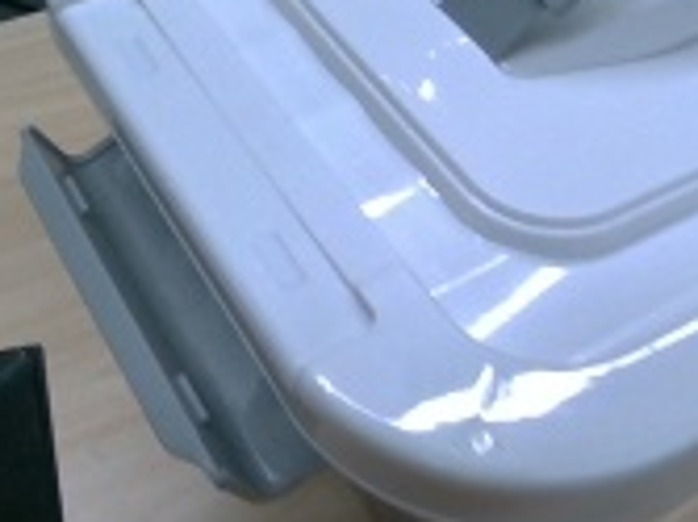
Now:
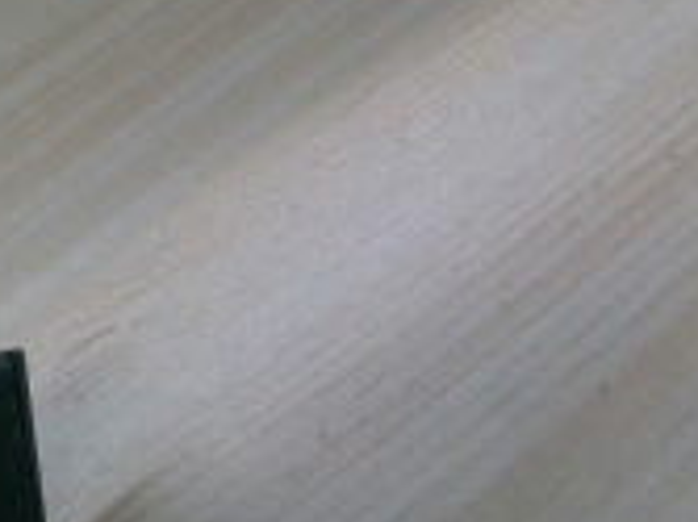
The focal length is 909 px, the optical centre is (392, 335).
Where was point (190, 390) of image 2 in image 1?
out of view
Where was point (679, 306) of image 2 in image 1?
out of view
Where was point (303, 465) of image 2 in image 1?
out of view
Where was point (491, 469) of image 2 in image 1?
out of view
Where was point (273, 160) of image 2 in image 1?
out of view
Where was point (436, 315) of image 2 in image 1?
out of view
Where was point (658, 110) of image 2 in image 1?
out of view
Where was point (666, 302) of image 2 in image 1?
out of view
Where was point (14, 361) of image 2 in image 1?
on the gripper
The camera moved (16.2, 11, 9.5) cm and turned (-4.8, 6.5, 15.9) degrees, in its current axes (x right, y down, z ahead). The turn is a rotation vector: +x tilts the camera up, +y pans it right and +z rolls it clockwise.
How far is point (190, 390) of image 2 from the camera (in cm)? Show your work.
Same point in image 1: out of view, so can't triangulate
Depth ≈ 11.0 cm
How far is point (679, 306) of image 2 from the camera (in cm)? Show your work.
Same point in image 1: out of view, so can't triangulate
Depth ≈ 11.4 cm
